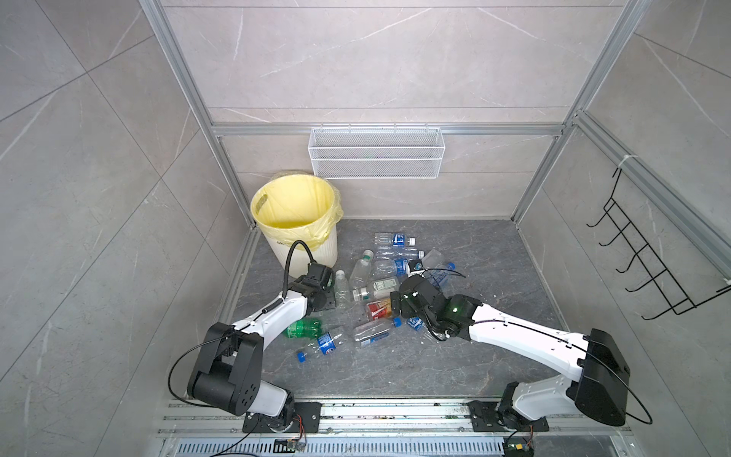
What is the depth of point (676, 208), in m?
0.594
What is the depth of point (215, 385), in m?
0.435
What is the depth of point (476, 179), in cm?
111.2
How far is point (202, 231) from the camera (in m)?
0.912
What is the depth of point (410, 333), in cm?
90.4
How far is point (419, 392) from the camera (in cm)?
79.3
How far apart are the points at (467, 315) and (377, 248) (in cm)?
57.5
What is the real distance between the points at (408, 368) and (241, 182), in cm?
93.6
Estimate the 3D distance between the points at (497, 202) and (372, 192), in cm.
54.7
